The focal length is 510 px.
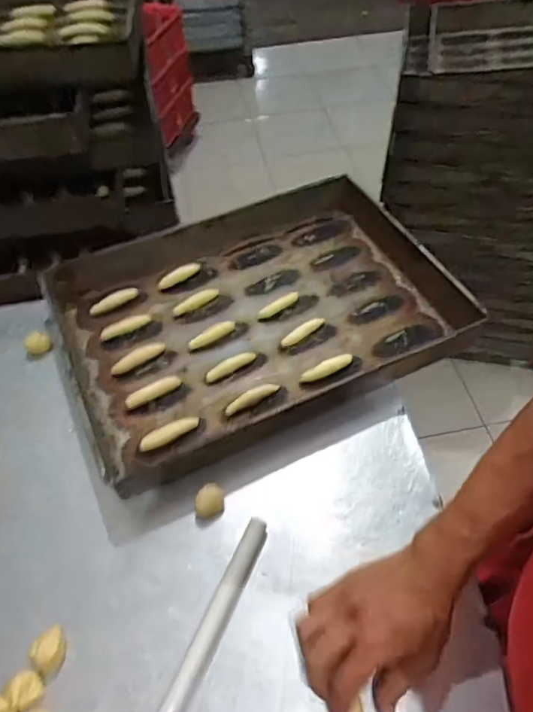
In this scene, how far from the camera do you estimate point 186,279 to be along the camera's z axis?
0.769 metres

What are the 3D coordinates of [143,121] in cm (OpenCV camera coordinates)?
(-21.2, -40.2, 89.0)

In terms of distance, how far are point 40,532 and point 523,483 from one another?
1.632 ft

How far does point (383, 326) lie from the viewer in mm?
708

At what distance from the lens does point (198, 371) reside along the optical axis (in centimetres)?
67.2

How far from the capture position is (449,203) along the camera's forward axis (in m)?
1.200

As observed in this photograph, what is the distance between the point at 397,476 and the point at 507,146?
869mm

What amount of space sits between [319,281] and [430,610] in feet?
1.584

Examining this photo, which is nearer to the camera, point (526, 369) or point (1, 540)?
point (1, 540)

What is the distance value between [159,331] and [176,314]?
36mm

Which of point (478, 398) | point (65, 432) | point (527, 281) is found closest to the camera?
point (65, 432)

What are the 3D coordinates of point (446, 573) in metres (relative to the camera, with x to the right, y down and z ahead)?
(0.154, 0.185, 0.422)

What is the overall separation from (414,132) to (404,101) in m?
0.084

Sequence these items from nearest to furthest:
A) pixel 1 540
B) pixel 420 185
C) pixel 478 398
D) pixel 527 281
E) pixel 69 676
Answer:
pixel 69 676, pixel 1 540, pixel 420 185, pixel 527 281, pixel 478 398

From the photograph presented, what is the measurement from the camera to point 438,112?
106.9 cm

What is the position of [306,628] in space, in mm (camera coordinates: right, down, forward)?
(36, 250, 452)

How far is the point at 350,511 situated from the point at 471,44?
1076mm

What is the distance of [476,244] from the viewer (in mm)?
1271

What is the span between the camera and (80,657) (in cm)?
48.3

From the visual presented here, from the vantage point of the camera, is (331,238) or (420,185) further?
(420,185)

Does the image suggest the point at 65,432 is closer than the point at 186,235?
Yes

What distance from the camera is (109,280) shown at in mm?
824

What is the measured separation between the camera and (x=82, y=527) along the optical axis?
0.561 m
